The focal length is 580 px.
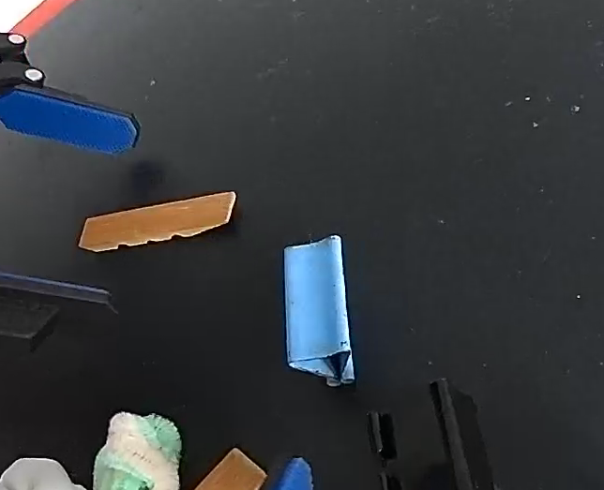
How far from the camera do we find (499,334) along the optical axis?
13.5 cm

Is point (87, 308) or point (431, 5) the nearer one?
point (87, 308)

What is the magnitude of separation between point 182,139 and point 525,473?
6.53 inches

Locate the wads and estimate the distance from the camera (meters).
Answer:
(137, 484), 0.127 meters

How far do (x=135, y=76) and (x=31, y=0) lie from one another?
133.4 centimetres

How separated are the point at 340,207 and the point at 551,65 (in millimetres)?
92

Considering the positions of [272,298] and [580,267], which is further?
[272,298]

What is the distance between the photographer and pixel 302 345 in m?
0.129

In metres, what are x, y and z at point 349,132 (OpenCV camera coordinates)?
(0.015, -0.037, 0.190)

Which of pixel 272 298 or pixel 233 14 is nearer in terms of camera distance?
pixel 272 298

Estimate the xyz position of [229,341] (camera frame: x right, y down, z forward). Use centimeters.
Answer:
(-2.1, 2.6, 15.8)

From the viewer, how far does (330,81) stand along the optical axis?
20.9 centimetres

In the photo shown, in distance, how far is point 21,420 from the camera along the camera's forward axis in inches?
6.63

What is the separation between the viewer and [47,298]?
0.466ft

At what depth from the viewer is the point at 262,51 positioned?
9.19 inches

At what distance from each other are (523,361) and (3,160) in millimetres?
250

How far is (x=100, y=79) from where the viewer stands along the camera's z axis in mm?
265

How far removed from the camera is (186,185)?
20.0 centimetres

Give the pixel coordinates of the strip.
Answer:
(158, 222)
